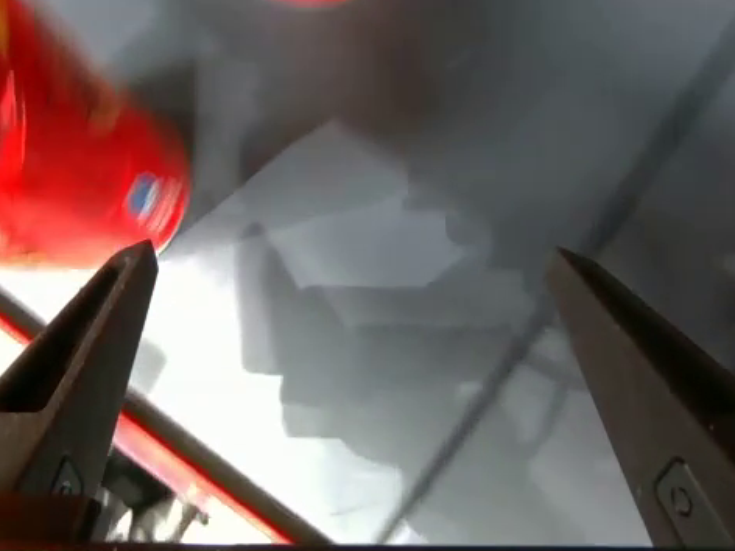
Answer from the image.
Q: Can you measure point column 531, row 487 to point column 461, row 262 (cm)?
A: 8.7 cm
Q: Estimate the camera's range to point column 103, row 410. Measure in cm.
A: 9.0 cm
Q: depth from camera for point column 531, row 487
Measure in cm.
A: 19.5 cm
